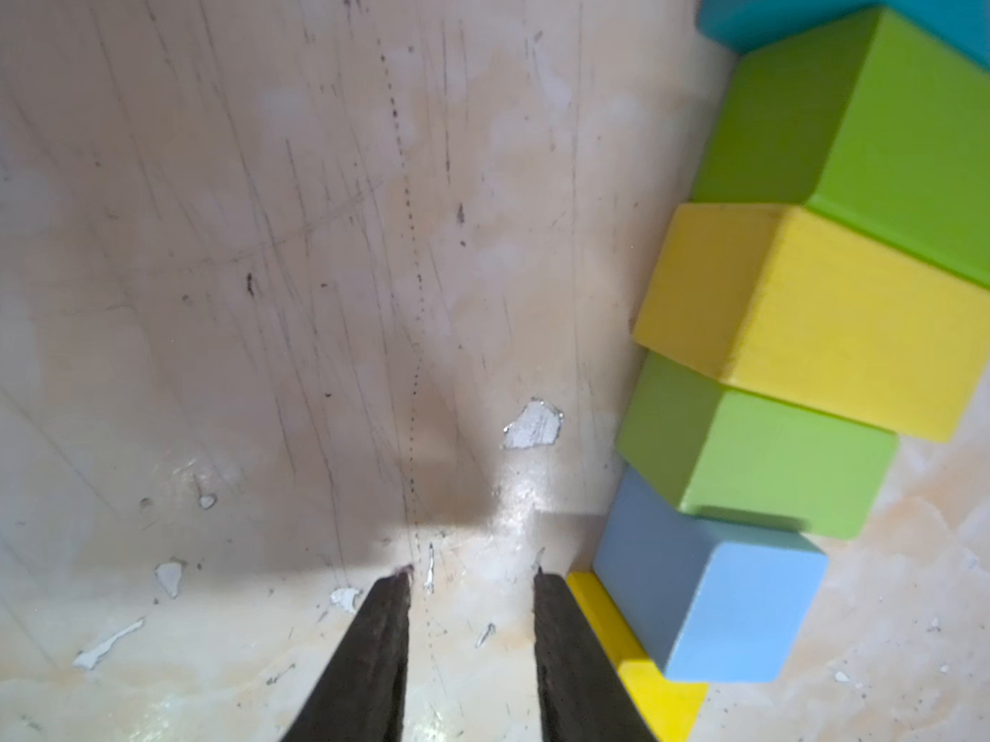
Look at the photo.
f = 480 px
What translation, sideways and vertical only, points the jaws at the yellow cube seen at (653, 680)?
[A] 0.039 m left; 0.016 m down
[B] 0.039 m right; 0.016 m down
[B]
